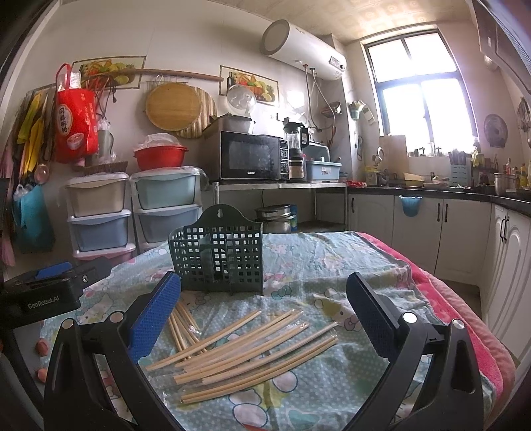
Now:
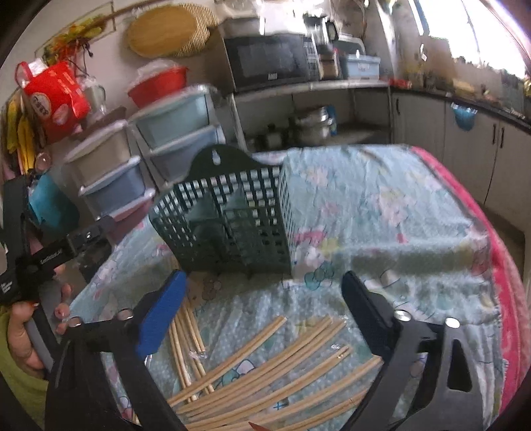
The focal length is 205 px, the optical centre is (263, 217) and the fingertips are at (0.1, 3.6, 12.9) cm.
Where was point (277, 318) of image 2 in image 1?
[255, 311]
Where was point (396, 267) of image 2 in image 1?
[334, 287]
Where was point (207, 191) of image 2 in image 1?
[208, 235]
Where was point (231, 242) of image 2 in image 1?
[221, 269]
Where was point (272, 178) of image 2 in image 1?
[255, 232]
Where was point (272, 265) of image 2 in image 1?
[249, 286]
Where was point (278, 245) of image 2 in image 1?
[256, 272]
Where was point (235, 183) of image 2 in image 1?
[229, 233]
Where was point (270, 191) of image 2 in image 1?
[254, 240]
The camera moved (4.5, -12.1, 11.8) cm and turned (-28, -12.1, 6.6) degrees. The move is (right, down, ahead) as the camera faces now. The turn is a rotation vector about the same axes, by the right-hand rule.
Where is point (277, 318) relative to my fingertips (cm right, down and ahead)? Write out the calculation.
Match in image 1: (255, 311)
Lens distortion: small
Corrected for the turn = (255, 311) rotated by (28, 12.1, -6.6) degrees = (303, 203)
Shift in y = 203 − 318 = -115 px
Pixels from centre = 203 − 217 = -14 px
Depth = (focal length × move down − pixels from centre × move ahead) / shift = (205 × (-12.1) − (-14) × 11.8) / (-115) = (-2480.5 − (-165.2)) / (-115) = -2315.3 / (-115) = 20.1 cm
Right of the camera ≈ 1.5 cm
Down from the camera ≈ 10.8 cm
From the fingertips = (right, down, depth) − fingertips = (1.5, 10.8, 20.1) − (0.1, 3.6, 12.9) = (1.4, 7.2, 7.2) cm
Between the fingers? no
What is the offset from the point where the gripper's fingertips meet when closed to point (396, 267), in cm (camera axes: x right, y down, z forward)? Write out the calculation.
Match in image 1: (334, 287)
Lens distortion: noticeable, but triangulation still works here
Corrected for the turn = (334, 287) rotated by (28, 12.1, -6.6) degrees = (386, 174)
Shift in y = 174 − 267 = -93 px
Pixels from centre = 174 − 217 = -43 px
Depth = (focal length × move down − pixels from centre × move ahead) / shift = (205 × (-12.1) − (-43) × 11.8) / (-93) = (-2480.5 − (-507.4)) / (-93) = -1973.1 / (-93) = 21.2 cm
Right of the camera ≈ 16.6 cm
Down from the camera ≈ 6.2 cm
From the fingertips = (right, down, depth) − fingertips = (16.6, 6.2, 21.2) − (0.1, 3.6, 12.9) = (16.5, 2.6, 8.3) cm
Between the fingers? no
